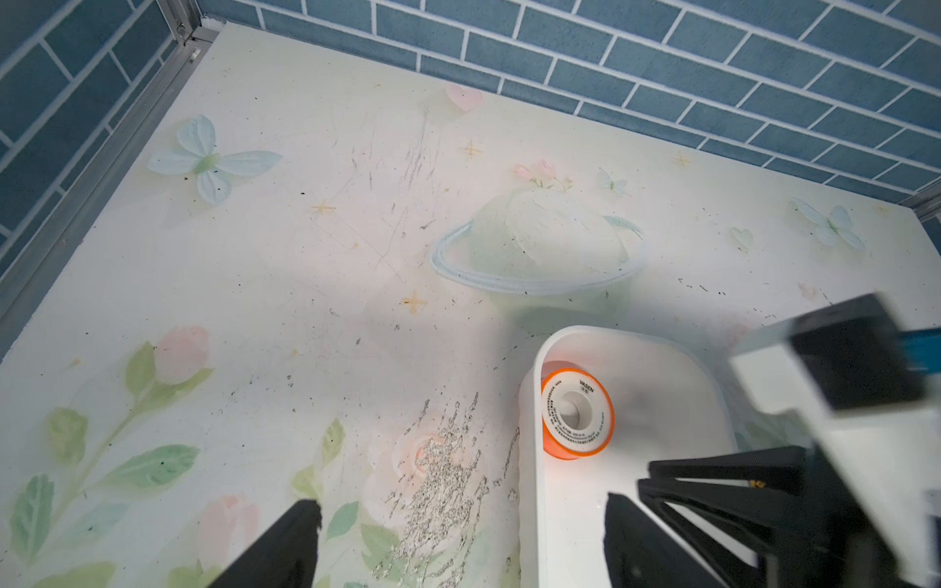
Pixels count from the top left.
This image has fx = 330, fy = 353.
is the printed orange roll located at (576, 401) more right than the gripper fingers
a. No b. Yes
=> b
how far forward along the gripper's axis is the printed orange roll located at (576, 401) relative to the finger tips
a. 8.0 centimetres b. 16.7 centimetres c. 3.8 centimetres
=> b
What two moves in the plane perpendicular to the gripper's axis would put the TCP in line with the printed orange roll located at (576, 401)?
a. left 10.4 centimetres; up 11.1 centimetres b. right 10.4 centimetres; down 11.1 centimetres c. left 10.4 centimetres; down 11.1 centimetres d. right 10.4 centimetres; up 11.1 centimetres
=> b
